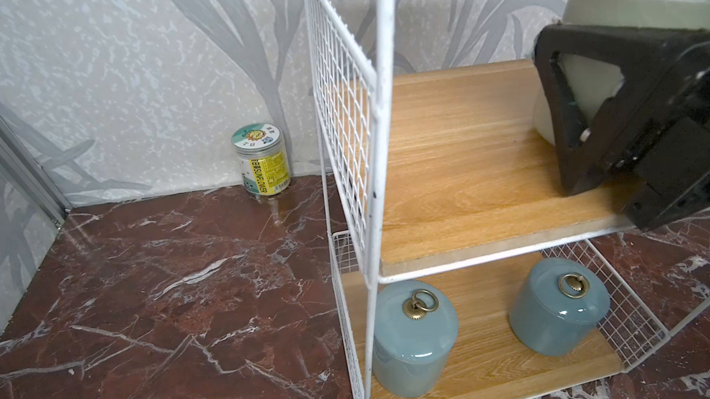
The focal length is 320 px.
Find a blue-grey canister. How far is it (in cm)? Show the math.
Location: (560, 305)
Opposite edges: (521, 340), (589, 270)
Size in the image = sqrt((589 - 521)^2 + (340 - 270)^2) = 98 px
Physical size: about 9.9 cm
Depth = focal length * physical size / size in the image = 320 * 9.9 / 98 = 32.3 cm
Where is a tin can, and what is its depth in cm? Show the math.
Location: (260, 147)
Opposite edges: (240, 165), (285, 153)
Size in the image = sqrt((285 - 240)^2 + (165 - 153)^2) = 47 px
Physical size: about 7.4 cm
Depth = focal length * physical size / size in the image = 320 * 7.4 / 47 = 50.4 cm
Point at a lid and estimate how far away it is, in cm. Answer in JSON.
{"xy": [414, 337], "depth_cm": 27.2}
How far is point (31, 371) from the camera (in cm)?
35.2
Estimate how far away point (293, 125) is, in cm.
56.7
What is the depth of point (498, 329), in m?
0.381
